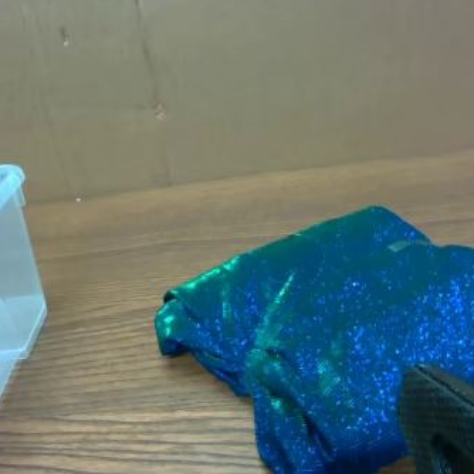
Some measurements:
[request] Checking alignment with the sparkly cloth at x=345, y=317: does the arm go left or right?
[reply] Right
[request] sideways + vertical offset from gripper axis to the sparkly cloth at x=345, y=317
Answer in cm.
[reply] Right 10.0 cm; down 10.7 cm
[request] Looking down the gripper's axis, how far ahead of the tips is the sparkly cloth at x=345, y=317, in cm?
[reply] 16.6 cm
